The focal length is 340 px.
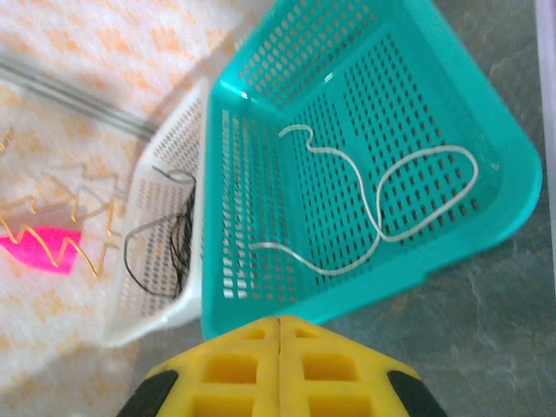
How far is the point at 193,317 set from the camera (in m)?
0.48

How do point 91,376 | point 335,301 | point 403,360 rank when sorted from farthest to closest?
point 91,376 > point 403,360 > point 335,301

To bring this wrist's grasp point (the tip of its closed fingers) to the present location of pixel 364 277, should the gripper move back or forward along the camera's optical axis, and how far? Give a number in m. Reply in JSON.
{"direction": "forward", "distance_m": 0.088}

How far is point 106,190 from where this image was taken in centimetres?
72.9

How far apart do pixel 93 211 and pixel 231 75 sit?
1.512ft

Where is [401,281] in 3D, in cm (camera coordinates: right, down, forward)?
(5.8, 3.7, 16.5)

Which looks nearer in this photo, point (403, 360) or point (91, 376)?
point (403, 360)

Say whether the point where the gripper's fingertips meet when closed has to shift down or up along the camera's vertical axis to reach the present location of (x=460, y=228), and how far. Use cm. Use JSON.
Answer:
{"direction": "up", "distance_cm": 2.5}

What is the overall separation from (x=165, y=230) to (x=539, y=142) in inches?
21.38

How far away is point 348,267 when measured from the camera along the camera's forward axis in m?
0.31

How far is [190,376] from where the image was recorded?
62mm

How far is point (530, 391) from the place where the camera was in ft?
0.64

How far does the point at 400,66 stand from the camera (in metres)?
0.35

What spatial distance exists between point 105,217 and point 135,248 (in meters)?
0.21

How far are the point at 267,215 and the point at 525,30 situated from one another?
27.9 cm

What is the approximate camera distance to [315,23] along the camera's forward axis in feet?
1.27

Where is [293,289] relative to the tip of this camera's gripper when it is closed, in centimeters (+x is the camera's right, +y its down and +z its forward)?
(1.1, 5.0, 25.1)

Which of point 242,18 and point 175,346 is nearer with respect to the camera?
point 242,18

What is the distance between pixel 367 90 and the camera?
377mm

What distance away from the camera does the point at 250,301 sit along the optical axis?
1.024 ft

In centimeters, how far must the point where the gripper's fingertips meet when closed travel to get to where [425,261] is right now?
9.4

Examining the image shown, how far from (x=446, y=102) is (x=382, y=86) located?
0.283 ft

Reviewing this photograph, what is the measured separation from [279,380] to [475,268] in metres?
0.23

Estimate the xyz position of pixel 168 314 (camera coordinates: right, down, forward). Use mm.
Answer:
(-118, 113, 351)

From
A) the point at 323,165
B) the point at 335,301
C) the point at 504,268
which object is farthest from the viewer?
the point at 323,165

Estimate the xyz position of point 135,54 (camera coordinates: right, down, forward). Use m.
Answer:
(-0.247, -0.257, 0.572)

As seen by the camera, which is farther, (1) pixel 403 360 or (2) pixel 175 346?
(2) pixel 175 346
